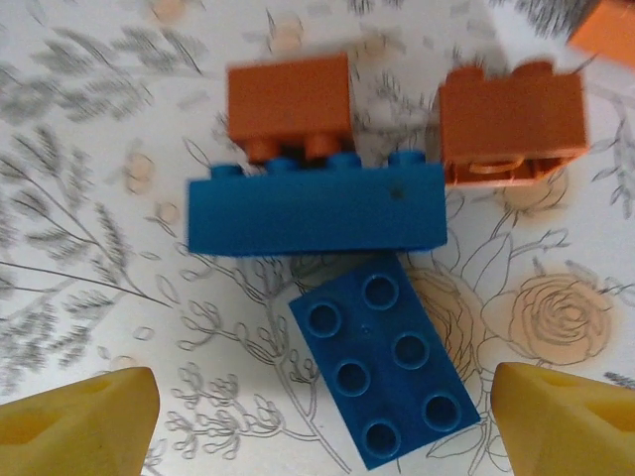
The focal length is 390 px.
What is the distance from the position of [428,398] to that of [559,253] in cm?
5.9

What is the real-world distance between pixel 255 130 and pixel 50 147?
9.6 centimetres

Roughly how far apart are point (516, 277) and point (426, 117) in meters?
0.056

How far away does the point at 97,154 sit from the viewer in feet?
0.456

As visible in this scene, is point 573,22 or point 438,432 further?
point 573,22

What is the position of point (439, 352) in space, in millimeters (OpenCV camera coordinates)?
(30, 29, 96)

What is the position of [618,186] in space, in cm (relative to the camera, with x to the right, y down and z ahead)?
(8.7, -1.5, 11.1)

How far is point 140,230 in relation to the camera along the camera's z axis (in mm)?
134

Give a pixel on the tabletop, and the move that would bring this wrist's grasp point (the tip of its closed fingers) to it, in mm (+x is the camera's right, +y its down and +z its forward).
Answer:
[119,248], offset (-71, -32, 41)

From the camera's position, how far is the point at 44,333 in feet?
0.447

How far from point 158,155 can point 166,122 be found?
0.012 meters

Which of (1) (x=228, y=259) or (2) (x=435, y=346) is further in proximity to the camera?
(1) (x=228, y=259)

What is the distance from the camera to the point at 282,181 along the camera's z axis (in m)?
0.094

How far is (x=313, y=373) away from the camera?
120 millimetres

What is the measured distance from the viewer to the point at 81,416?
0.221ft

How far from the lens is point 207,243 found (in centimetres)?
9.7

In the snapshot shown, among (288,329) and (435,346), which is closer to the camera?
(435,346)

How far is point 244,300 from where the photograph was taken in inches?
4.95
